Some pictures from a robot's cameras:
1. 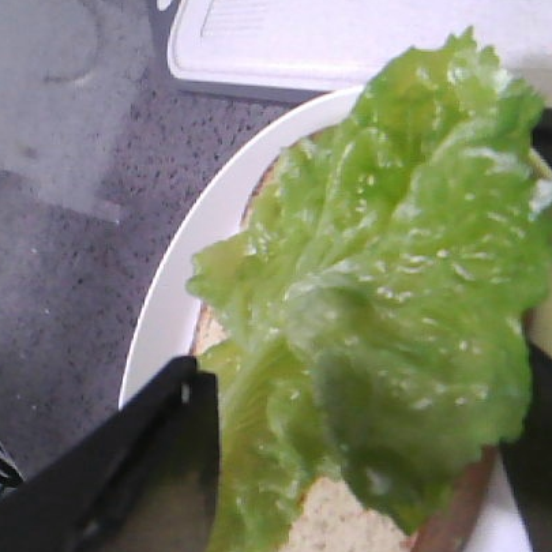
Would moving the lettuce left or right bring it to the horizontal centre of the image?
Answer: left
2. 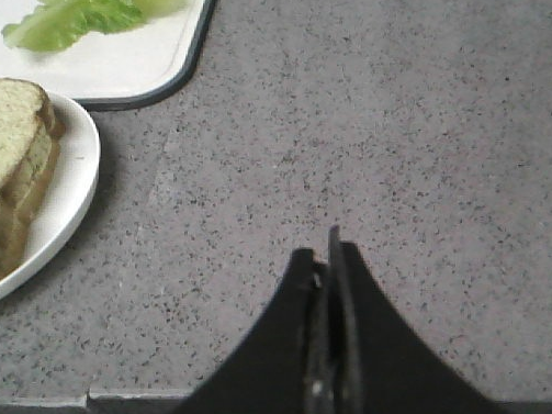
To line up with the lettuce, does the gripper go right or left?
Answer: left
